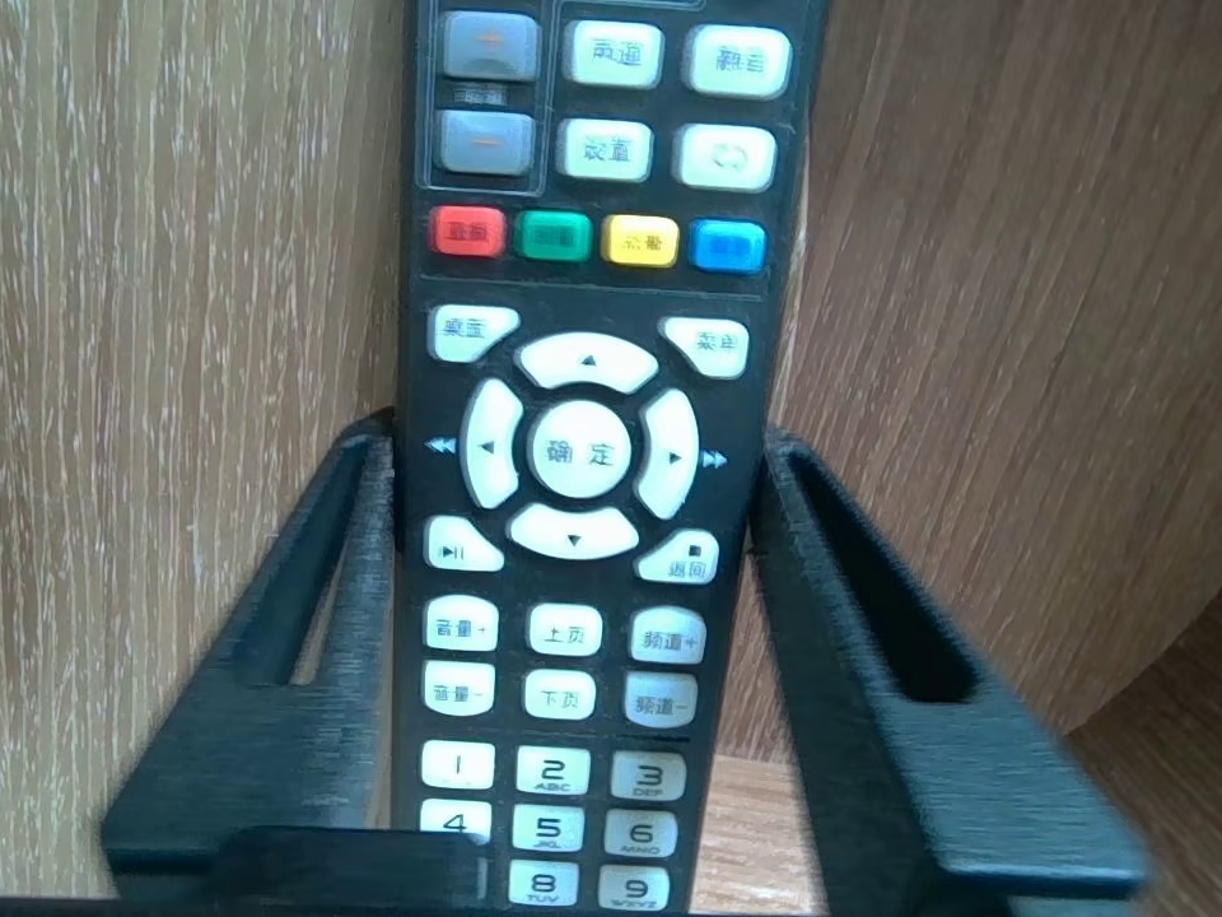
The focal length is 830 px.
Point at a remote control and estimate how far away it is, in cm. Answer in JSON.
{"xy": [609, 112], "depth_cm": 9.3}
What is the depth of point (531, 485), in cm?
10.6
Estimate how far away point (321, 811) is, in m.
0.063
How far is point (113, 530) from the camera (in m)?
0.138
